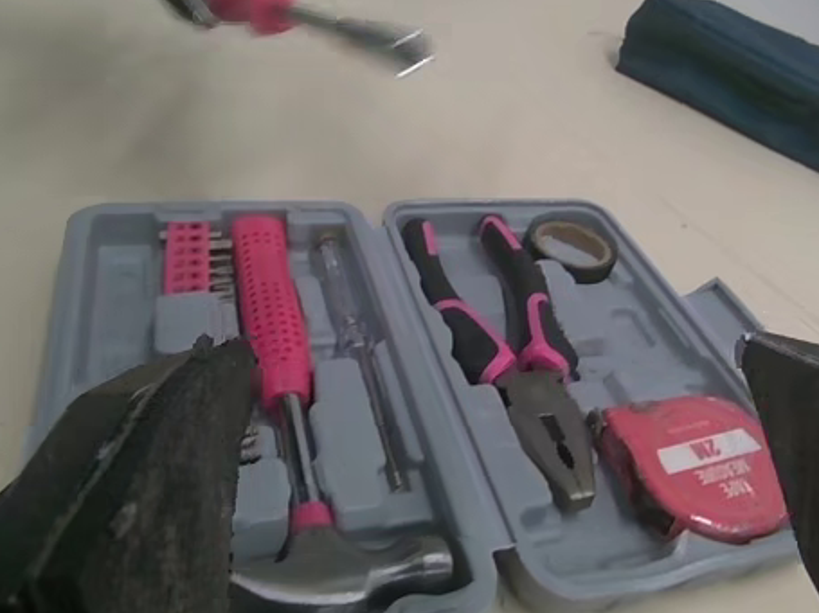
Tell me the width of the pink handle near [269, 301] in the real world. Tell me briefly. 2.1 cm or so.
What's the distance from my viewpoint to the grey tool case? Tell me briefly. Looks like 29.1 cm.
